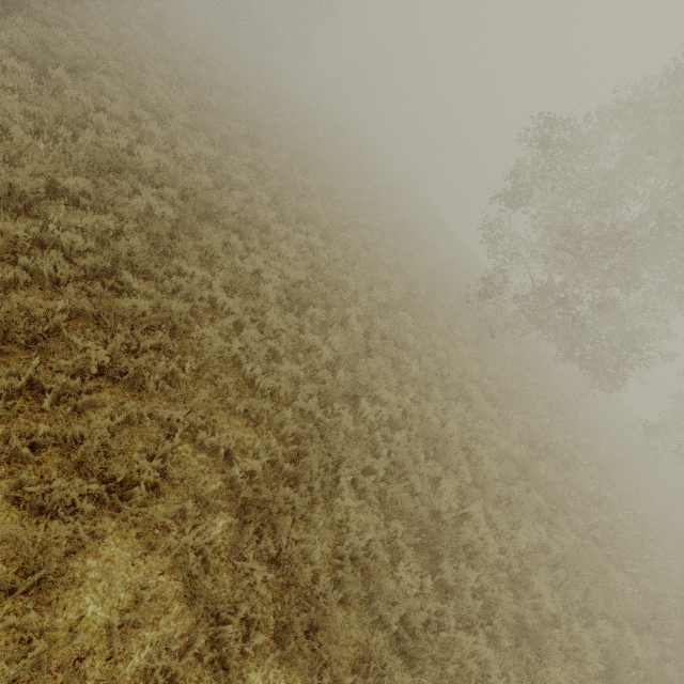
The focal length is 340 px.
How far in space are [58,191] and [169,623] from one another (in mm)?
7237

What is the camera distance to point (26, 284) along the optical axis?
16.0 feet

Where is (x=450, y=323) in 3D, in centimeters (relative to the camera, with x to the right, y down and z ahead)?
(471, -81, 1484)

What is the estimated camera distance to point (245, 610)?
3713 mm

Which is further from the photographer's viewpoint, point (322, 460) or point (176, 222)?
point (176, 222)

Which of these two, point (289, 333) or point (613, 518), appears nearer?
point (289, 333)

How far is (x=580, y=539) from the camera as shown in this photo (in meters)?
9.34

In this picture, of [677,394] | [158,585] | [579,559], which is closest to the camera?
[158,585]

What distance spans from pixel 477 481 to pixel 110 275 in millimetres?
8561

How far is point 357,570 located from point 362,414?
2.82 m

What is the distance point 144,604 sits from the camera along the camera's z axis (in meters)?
3.43

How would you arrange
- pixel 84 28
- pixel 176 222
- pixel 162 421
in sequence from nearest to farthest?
pixel 162 421
pixel 176 222
pixel 84 28

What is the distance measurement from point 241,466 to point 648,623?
34.2 feet

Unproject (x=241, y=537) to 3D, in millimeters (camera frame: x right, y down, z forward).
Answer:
(-1204, 2326, 4078)

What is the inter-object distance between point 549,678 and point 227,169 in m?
14.2

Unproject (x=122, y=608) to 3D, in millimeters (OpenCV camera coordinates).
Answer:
(-2130, 2586, 3316)

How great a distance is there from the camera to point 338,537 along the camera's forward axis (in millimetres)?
5219

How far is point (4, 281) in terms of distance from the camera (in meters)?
4.55

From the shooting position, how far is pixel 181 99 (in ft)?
41.4

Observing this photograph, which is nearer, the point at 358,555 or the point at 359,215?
the point at 358,555

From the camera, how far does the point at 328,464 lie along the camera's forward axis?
5.79m

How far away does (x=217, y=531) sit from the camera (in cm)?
427
